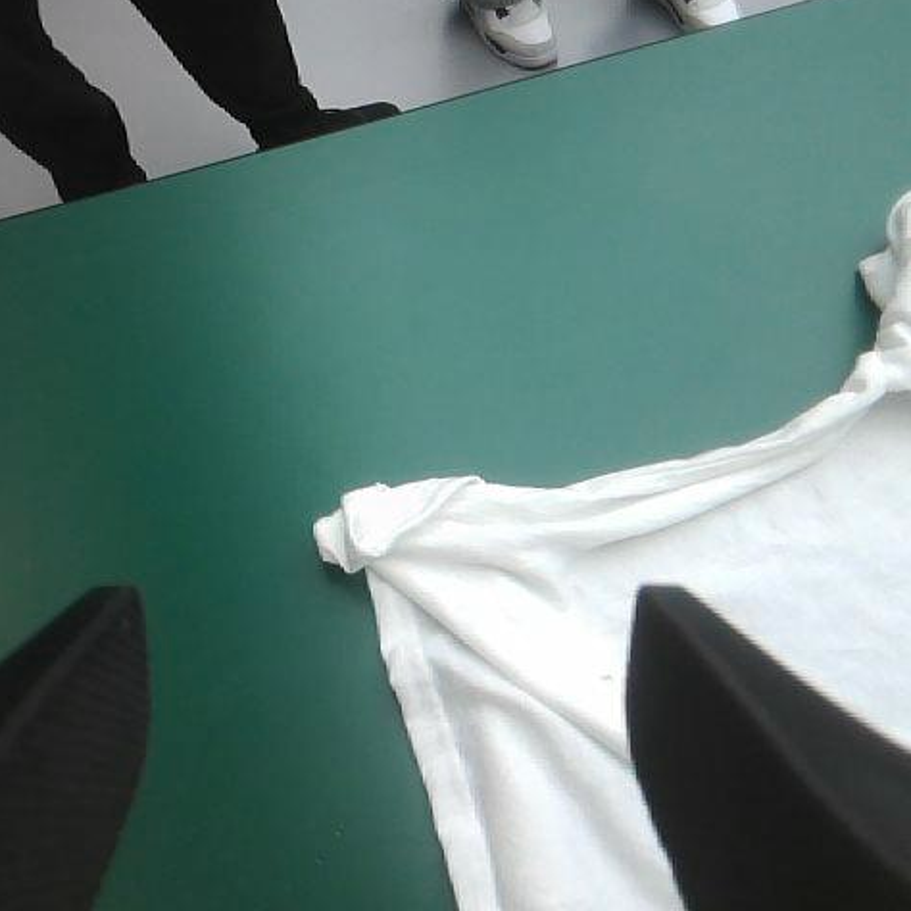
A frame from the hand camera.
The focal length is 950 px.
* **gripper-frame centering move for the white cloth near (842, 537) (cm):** right by 22.2, then down by 15.2
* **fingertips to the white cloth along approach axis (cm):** 30.5
